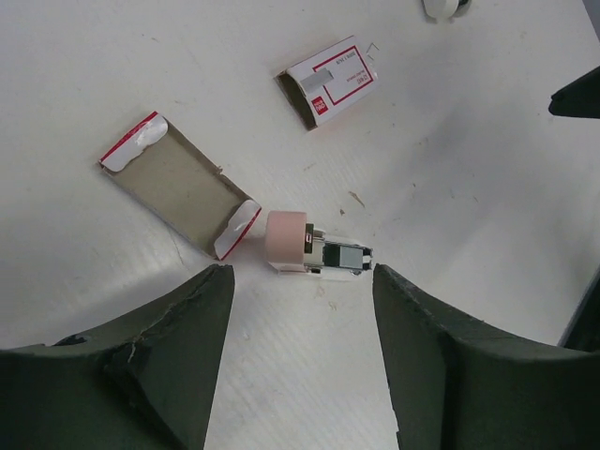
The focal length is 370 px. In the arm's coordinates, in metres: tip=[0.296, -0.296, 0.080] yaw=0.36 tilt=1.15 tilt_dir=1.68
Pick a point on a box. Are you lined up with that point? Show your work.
Box: pixel (336, 77)
Where the gripper would land if lowered straight down: (245, 281)
Error right in the picture ≈ 0.048 m
Error up in the picture ≈ 0.131 m
Picture right, in the arm's axes = (cos(yaw), sin(yaw)) = (cos(0.36), sin(0.36)) = (0.936, 0.352)
Picture up, in the arm's axes = (-sin(yaw), cos(yaw)) = (-0.352, 0.936)
Move = error right * picture right + error up * picture up = 0.048 * (0.936, 0.352) + 0.131 * (-0.352, 0.936) = (-0.001, 0.140) m
Target = tip + move = (0.296, -0.296) + (-0.001, 0.140) = (0.295, -0.156) m
Distance to move = sqrt((-0.001)^2 + 0.140^2) = 0.140 m
Lined up (within 0.02 m)? 0.140 >= 0.02, so no
